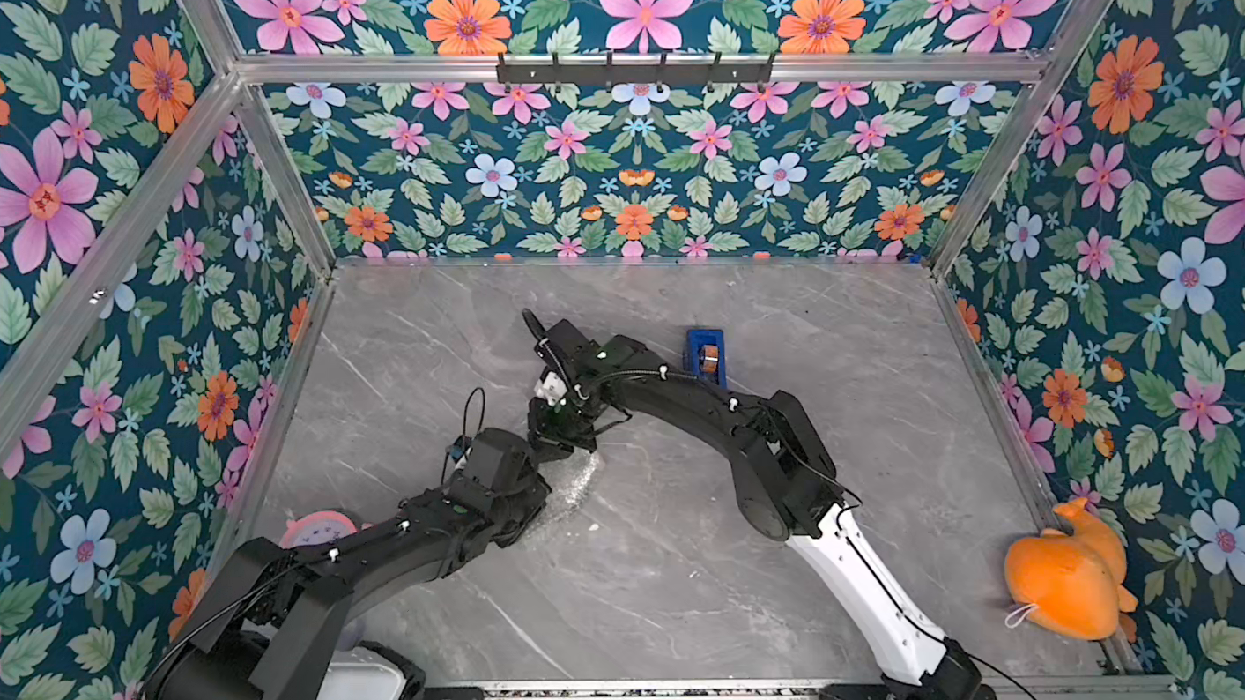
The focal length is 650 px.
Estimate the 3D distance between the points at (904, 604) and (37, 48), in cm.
104.1
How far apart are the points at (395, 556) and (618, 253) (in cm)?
81.3
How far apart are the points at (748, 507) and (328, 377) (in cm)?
74.6
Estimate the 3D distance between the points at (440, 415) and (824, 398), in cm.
61.5
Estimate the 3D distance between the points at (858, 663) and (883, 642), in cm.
17.0
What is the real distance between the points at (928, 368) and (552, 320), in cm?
64.3
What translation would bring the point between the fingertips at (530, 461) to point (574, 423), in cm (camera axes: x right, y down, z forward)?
6.8, -7.1, -9.1
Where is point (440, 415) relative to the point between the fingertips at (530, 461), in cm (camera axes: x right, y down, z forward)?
-15.1, -5.9, 6.4
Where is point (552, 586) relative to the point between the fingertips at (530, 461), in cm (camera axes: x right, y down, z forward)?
3.9, 14.5, -10.1
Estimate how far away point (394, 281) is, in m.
1.209
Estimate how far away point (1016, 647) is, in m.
0.807
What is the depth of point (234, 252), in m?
0.994
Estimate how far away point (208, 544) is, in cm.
92.4
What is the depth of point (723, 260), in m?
1.259
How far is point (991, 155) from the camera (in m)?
1.065
